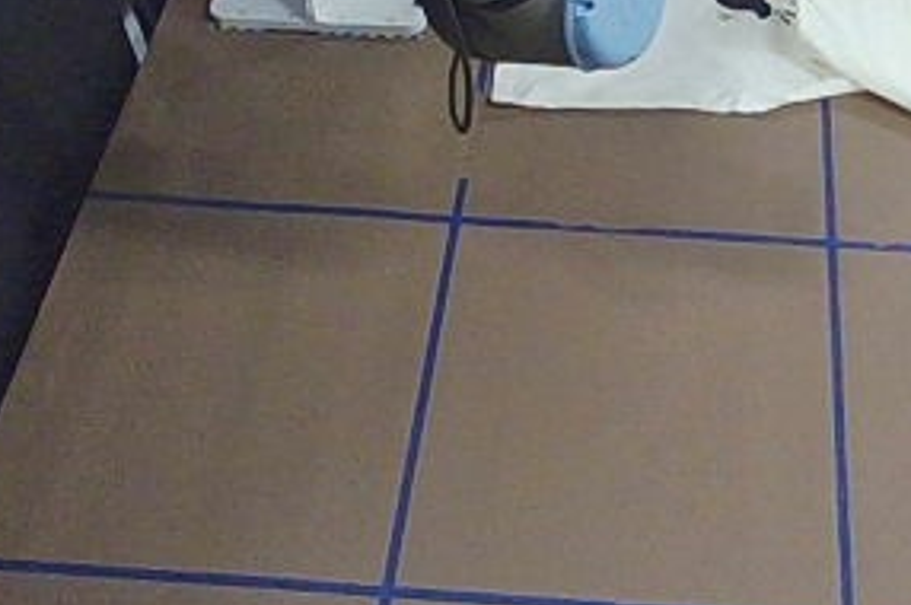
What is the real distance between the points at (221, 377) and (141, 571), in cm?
19.9
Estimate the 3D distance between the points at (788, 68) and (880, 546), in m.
0.585
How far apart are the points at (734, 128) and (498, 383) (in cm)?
41.0
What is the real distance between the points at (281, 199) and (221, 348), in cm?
18.9
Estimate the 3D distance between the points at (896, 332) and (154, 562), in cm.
72.9
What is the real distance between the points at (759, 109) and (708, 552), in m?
0.531
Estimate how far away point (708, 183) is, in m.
1.289
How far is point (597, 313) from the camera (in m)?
1.184
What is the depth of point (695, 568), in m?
1.035
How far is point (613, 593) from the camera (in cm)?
102.0
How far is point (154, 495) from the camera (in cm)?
107.4
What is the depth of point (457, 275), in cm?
121.6
